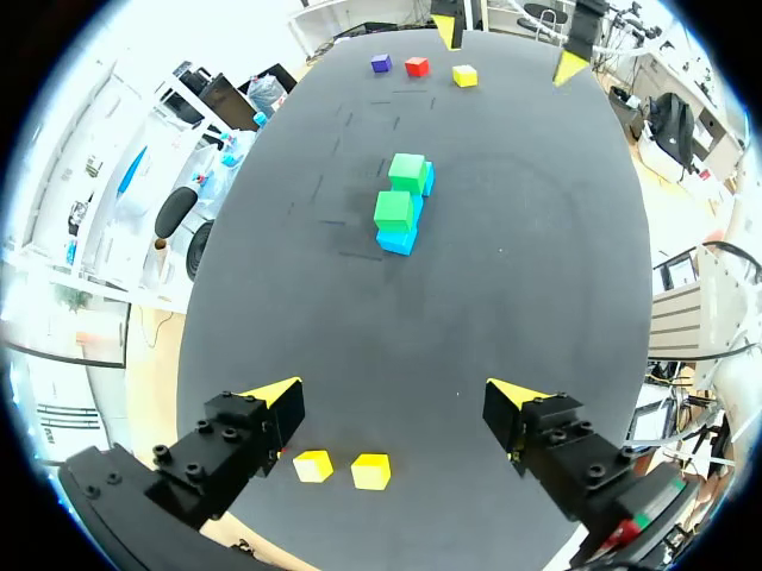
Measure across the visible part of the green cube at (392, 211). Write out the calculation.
Physical span ≈ 3.3 cm
Endpoints: (375, 211), (412, 211)
Span in the image = 412 - 375 = 37 px
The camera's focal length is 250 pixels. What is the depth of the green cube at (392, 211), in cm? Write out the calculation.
Distance = focal length · physical span / span in the image = 250 · 3.3 / 37 = 22.3 cm
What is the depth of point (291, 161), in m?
0.338
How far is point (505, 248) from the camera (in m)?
0.240
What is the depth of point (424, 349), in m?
0.240
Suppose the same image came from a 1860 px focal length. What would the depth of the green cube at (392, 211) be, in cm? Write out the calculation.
Distance = focal length · physical span / span in the image = 1860 · 3.3 / 37 = 165.9 cm
